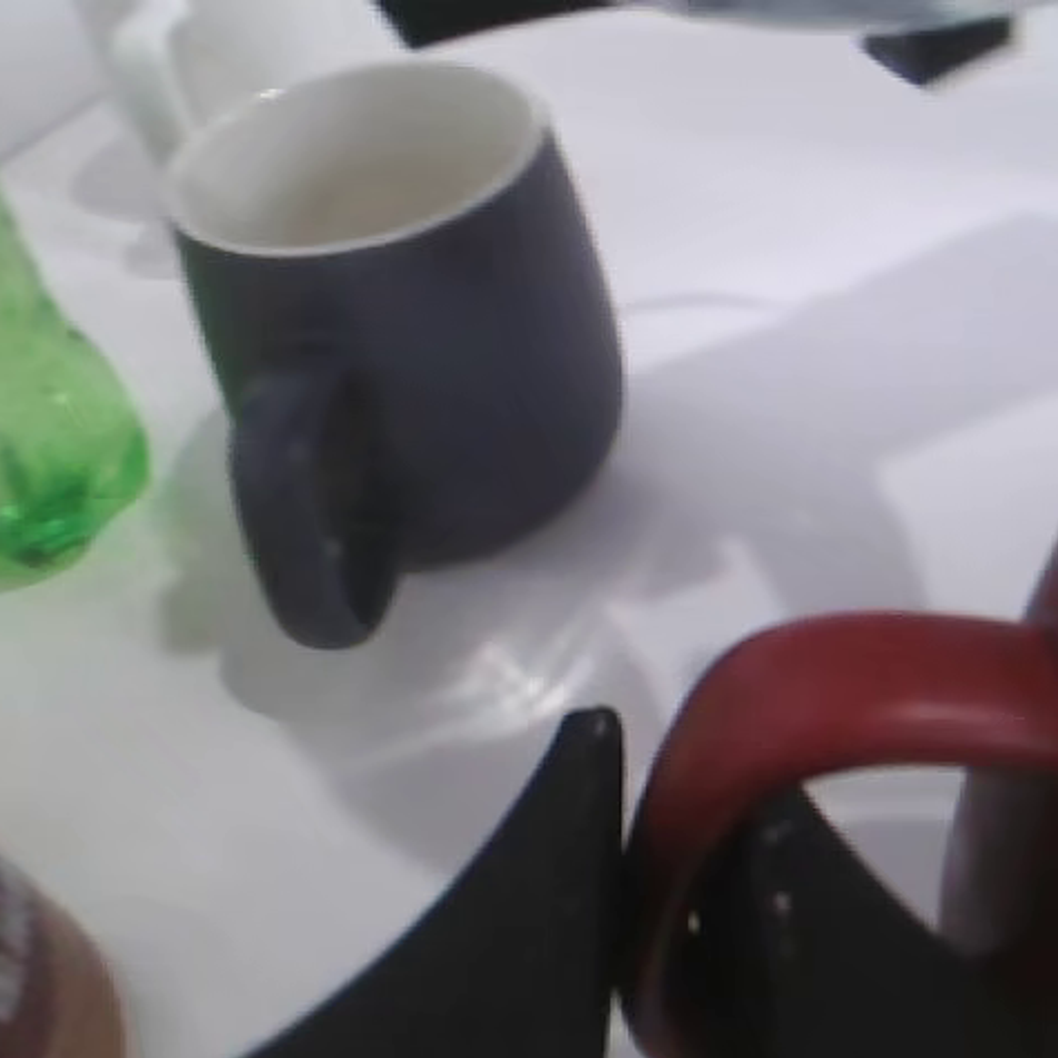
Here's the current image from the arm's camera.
the dark blue-grey mug @ (402, 335) span across: 8 cm
the dark blue-grey mug @ (402, 335) distance to camera: 20 cm
